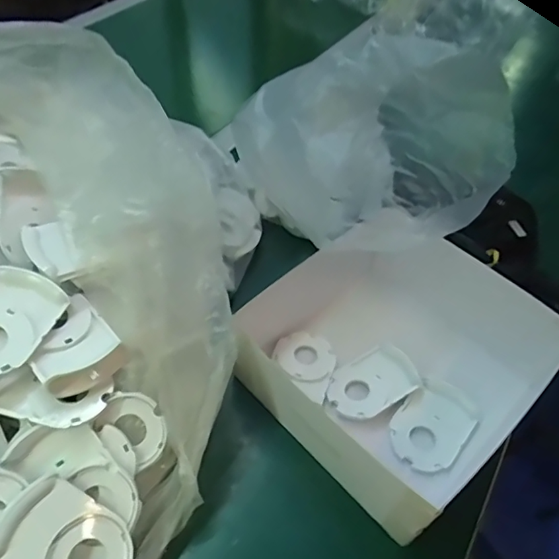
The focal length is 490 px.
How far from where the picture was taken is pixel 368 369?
0.451m

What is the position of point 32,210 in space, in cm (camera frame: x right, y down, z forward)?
(-19.2, -5.4, 38.0)

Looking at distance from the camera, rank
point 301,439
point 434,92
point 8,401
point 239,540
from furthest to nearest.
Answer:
point 434,92
point 301,439
point 239,540
point 8,401

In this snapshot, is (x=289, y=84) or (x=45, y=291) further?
(x=289, y=84)

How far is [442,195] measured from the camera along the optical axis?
47.6 cm

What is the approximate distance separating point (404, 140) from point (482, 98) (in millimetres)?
105

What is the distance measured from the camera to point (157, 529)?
0.339m

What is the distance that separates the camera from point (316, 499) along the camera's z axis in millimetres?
386

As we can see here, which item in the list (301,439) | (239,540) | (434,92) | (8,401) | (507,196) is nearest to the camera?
(8,401)

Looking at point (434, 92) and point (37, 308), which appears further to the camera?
point (434, 92)

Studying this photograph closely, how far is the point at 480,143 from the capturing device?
0.431 metres

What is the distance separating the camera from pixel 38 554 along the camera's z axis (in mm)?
291

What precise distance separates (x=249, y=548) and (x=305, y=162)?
0.982 feet

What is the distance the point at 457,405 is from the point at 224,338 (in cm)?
22.7

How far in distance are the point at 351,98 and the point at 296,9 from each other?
2.475 ft

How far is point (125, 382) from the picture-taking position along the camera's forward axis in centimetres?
34.7

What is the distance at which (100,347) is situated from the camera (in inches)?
13.46

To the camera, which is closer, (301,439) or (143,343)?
(143,343)

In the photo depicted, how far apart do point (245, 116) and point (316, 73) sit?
0.076 m

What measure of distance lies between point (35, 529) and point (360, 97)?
0.388m

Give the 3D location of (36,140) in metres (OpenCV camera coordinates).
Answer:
(-0.214, -0.123, 0.430)

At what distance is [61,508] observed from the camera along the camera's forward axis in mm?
307

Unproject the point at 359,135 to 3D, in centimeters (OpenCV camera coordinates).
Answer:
(6.6, -12.1, 40.7)
